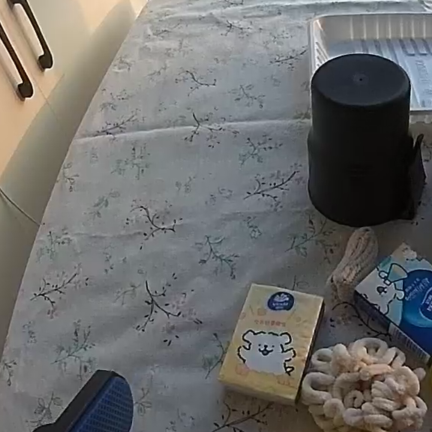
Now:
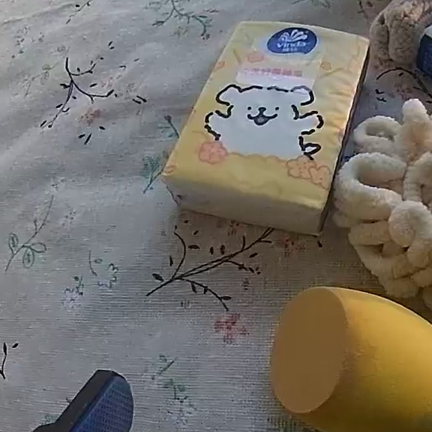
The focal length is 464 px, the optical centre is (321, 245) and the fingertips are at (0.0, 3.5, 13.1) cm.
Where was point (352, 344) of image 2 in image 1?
out of view
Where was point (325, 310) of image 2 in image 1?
out of view
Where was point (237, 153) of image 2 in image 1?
[254, 370]
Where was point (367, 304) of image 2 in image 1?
out of view
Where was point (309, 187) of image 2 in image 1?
[288, 389]
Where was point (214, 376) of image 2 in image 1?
out of view
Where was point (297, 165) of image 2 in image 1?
[282, 378]
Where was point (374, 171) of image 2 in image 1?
[318, 382]
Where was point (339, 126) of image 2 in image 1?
[304, 355]
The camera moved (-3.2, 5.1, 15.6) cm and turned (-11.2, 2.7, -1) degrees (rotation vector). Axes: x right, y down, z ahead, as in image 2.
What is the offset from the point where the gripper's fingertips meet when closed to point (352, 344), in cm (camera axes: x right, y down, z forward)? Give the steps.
Same point in image 1: out of view, so can't triangulate
Depth ≈ 10.5 cm
Right of the camera = (x − centre x) × depth / focal length = (352 − 321) × 10.5 / 464 = 0.7 cm
Down from the camera = (y − centre y) × depth / focal length = (344 − 245) × 10.5 / 464 = 2.2 cm
Offset = (right, down, depth) − fingertips = (0.7, 2.2, 10.5) − (0.0, 3.5, 13.1) = (0.7, -1.3, -2.6) cm
Between the fingers? no
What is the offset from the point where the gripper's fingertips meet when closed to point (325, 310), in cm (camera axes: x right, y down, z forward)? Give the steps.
Same point in image 1: out of view, so can't triangulate
Depth ≈ 11.6 cm
Right of the camera = (x − centre x) × depth / focal length = (325 − 321) × 11.6 / 464 = 0.1 cm
Down from the camera = (y − centre y) × depth / focal length = (310 − 245) × 11.6 / 464 = 1.6 cm
Offset = (right, down, depth) − fingertips = (0.1, 1.6, 11.6) − (0.0, 3.5, 13.1) = (0.1, -1.9, -1.5) cm
Between the fingers? no
